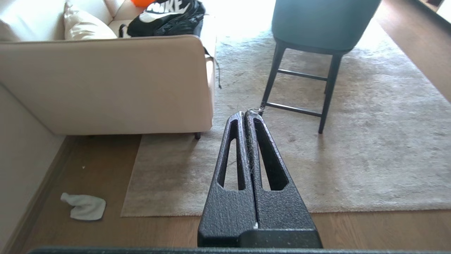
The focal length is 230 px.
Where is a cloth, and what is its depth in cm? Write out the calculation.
Location: (85, 206)
Endpoints: (81, 220), (84, 194)
Size in the image = √((84 - 81)² + (220 - 194)²) = 26 px
Actual size ≈ 12.1 cm
Distance from the camera = focal length · actual size / size in the image = 230 · 12.1 / 26 = 107.0 cm
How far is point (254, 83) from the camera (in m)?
1.641
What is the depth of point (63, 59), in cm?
84.0
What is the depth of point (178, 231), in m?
1.030
